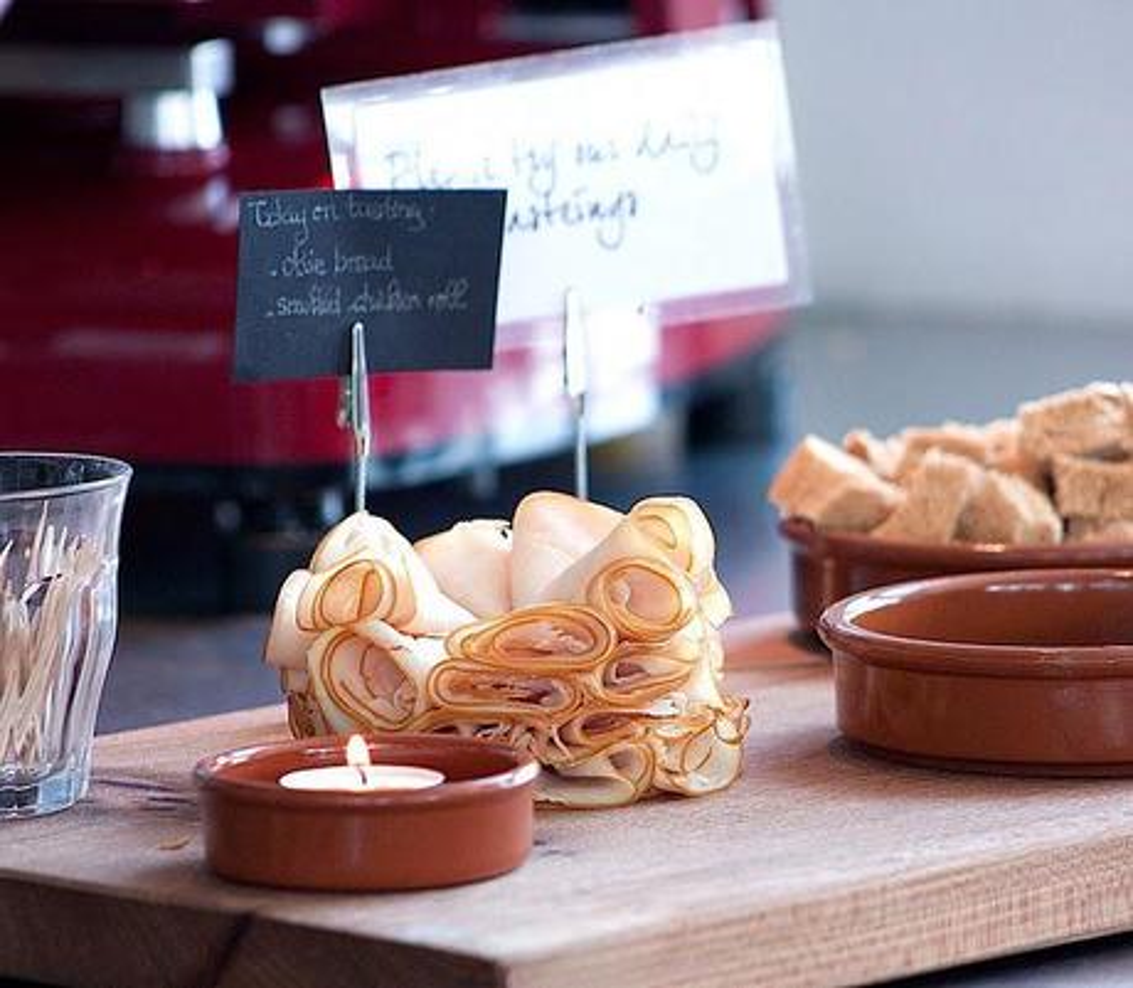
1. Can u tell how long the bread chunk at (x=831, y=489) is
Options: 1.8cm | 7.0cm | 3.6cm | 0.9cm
3.6cm
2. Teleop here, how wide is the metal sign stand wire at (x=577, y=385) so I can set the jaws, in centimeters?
0.6cm
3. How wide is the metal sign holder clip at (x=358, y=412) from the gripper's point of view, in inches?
0.3in
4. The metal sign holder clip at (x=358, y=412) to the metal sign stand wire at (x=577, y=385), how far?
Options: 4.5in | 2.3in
4.5in
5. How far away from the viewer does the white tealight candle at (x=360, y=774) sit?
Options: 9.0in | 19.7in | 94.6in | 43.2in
43.2in
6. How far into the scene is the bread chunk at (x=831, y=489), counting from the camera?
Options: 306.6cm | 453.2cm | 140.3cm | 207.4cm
140.3cm
